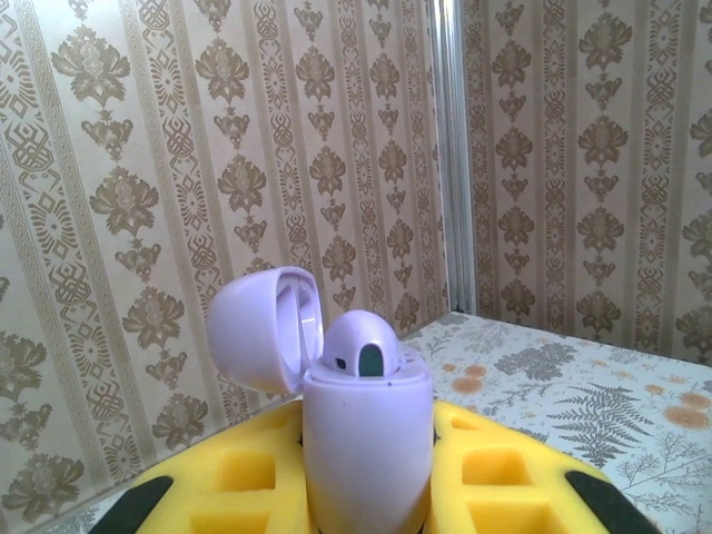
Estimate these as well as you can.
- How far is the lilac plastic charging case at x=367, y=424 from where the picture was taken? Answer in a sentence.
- The depth of the lilac plastic charging case at x=367, y=424 is 5.7 cm.
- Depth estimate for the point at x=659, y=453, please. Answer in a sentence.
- The distance between the lens and the point at x=659, y=453 is 41.7 cm.
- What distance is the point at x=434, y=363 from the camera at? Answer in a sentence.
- The camera sees the point at x=434, y=363 at a depth of 64.4 cm.
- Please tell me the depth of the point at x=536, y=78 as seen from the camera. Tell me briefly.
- The point at x=536, y=78 sits 68.3 cm from the camera.
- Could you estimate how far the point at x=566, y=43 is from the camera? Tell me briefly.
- The point at x=566, y=43 sits 63.9 cm from the camera.
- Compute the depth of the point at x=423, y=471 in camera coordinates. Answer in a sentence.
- The point at x=423, y=471 appears at a camera distance of 6.1 cm.
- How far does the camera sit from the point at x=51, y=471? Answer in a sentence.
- The camera's distance to the point at x=51, y=471 comes out to 44.6 cm.
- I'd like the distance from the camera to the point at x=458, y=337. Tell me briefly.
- The depth of the point at x=458, y=337 is 72.2 cm.
